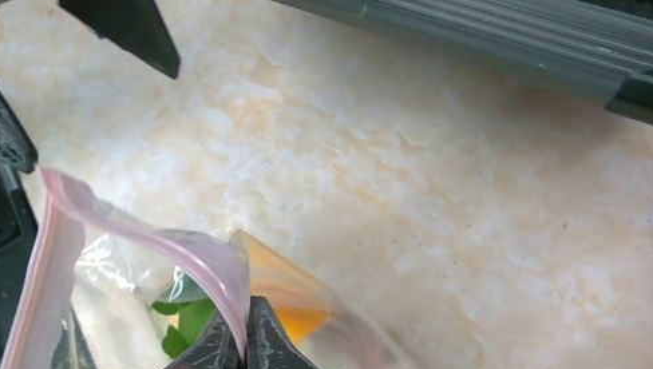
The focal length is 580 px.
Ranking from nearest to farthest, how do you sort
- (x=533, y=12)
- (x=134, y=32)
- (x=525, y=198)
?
(x=134, y=32) → (x=533, y=12) → (x=525, y=198)

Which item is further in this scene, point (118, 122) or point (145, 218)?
point (118, 122)

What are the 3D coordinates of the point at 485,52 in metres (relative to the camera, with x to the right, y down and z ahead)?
(0.085, -0.071, 0.330)

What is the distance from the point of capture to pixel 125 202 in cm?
48.7

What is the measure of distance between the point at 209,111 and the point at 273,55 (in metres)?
0.08

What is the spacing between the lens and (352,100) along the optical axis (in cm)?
51.0

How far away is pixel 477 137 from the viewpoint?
1.587 feet

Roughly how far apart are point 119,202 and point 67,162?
2.86 inches

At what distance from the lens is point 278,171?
0.49 meters

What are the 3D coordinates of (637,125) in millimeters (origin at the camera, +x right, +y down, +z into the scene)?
(238, -45, 477)

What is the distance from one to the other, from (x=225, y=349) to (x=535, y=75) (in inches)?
10.73

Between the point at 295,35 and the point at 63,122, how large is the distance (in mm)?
234

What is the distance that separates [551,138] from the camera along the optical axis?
0.48m

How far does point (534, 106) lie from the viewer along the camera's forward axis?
492 mm

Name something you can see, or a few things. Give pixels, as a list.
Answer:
- pinkish zipper strip (149, 241)

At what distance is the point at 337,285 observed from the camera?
0.44 meters

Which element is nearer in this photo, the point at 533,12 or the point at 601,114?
the point at 533,12

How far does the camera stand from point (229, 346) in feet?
0.34
